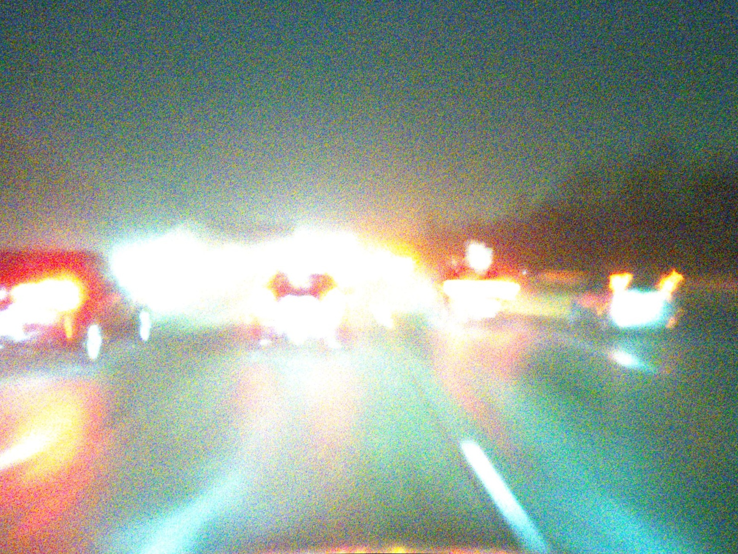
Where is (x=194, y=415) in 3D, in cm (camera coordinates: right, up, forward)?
(-172, -130, 739)

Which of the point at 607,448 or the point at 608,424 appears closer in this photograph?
the point at 607,448

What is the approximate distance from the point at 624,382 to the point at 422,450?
4.47 m

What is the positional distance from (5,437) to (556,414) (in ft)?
17.1

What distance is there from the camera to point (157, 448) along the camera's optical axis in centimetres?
603

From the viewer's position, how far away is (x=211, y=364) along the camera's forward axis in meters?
10.9

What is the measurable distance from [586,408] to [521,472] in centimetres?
254

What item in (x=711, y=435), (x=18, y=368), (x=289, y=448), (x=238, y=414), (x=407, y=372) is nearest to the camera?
(x=289, y=448)

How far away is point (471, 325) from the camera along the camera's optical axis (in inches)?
672

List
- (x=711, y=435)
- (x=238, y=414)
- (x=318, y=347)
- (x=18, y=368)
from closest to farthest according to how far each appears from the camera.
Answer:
(x=711, y=435) < (x=238, y=414) < (x=18, y=368) < (x=318, y=347)

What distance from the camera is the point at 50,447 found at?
6.01 metres

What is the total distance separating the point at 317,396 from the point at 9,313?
3613 mm

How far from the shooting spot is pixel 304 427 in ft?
22.5

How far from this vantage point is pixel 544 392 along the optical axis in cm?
859

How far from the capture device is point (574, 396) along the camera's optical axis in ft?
28.0

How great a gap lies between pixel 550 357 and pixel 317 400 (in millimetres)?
5192

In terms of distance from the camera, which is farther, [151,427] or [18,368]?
[18,368]

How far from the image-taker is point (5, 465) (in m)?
5.64

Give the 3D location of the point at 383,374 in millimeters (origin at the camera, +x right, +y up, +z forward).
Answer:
(181, -1198, 9601)

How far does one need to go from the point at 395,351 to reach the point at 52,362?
216 inches

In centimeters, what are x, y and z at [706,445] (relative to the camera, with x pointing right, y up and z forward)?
(288, -137, 633)

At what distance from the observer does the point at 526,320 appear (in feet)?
57.5

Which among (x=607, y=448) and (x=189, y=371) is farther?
(x=189, y=371)
